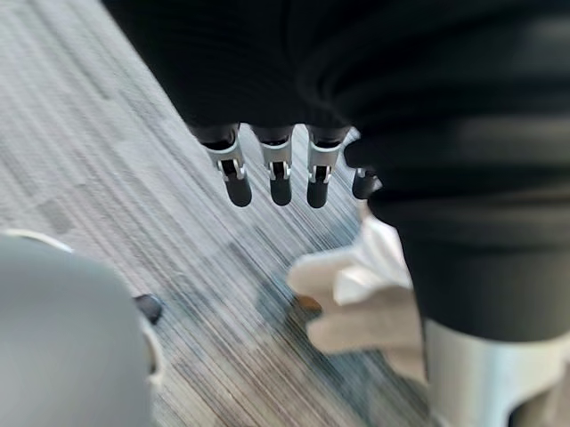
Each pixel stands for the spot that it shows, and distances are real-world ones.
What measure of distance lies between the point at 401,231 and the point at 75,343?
0.16 m

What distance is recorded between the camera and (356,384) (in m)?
0.54

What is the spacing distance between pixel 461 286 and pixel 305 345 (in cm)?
51.9

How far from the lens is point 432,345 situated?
9.7 centimetres

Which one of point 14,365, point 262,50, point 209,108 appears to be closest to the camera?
point 262,50

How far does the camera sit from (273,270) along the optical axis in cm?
53.7

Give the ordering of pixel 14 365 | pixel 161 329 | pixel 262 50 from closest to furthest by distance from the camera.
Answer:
pixel 262 50
pixel 14 365
pixel 161 329

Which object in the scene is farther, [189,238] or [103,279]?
[189,238]

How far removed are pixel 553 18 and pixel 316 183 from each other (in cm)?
13.5

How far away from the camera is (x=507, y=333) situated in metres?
0.06

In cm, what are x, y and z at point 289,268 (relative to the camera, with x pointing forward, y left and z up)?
(54.8, 0.8, -9.3)

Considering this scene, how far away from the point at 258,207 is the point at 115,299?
0.41 metres

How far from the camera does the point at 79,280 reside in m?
0.15

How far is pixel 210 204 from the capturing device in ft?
1.71

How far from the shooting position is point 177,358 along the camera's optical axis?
0.46 m

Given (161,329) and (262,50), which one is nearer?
(262,50)

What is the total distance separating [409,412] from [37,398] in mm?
647

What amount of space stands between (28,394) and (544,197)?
0.647ft

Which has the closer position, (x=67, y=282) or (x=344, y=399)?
(x=67, y=282)

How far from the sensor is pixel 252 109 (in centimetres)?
8.3

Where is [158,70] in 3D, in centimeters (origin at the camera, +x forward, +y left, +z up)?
(7.0, 3.5, 4.0)

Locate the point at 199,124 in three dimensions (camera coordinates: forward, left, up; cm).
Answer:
(9.5, 3.3, 3.5)

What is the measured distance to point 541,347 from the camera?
0.08 meters
